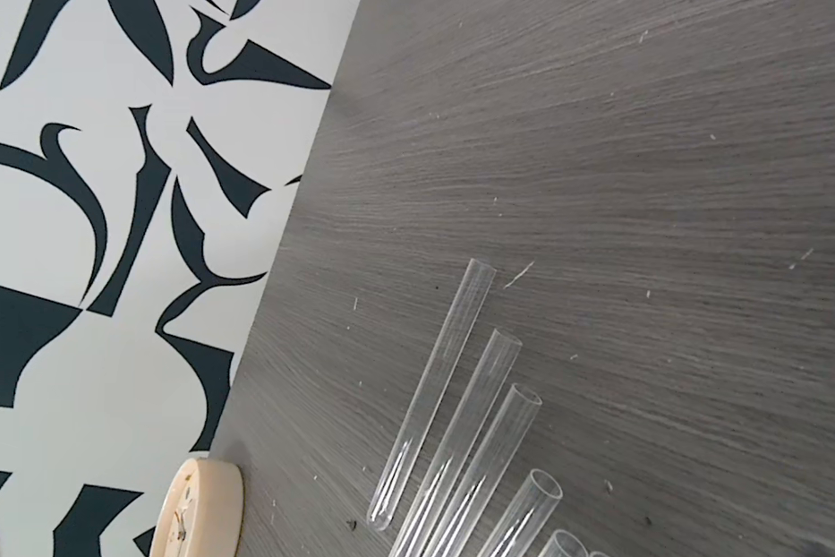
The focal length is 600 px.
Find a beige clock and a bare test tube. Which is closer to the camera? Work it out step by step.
Beige clock: at (192, 554), depth ≈ 48.6 cm
Bare test tube: at (479, 274), depth ≈ 34.3 cm
Depths: 34.3 < 48.6
Answer: bare test tube
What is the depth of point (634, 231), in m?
0.26
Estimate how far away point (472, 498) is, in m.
0.29
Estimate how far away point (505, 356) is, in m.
0.30
